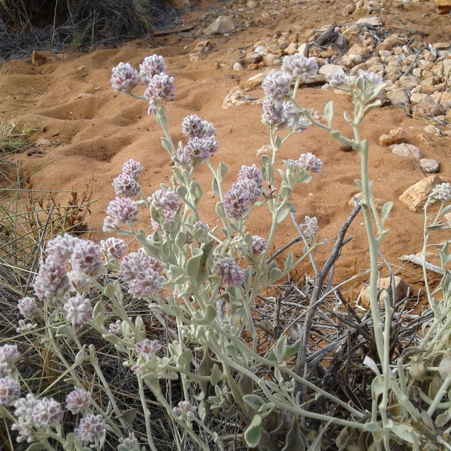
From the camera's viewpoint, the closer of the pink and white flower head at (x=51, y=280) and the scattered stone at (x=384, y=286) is the pink and white flower head.
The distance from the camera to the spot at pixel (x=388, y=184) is 117.4cm.
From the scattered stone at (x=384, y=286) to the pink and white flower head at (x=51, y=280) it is 50.9cm.
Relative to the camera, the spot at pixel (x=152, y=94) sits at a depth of 54.2cm.
